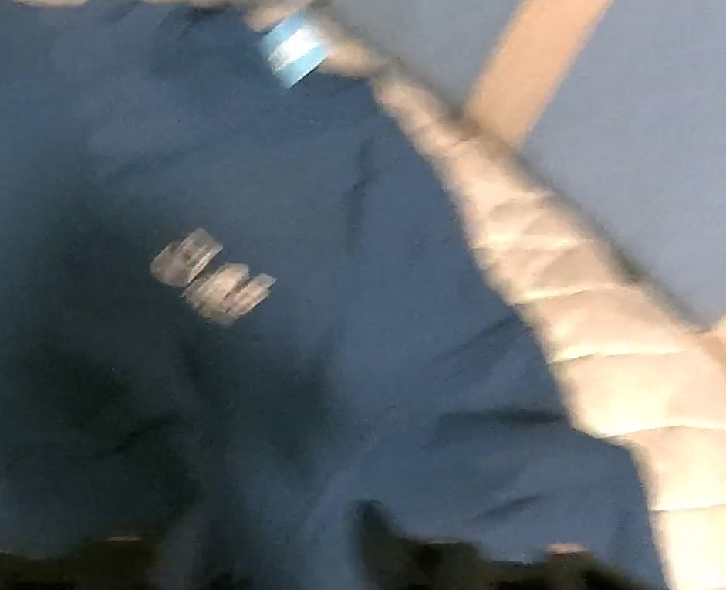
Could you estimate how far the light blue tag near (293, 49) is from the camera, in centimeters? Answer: 35.6 centimeters
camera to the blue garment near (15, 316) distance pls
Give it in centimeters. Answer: 21.1 centimeters
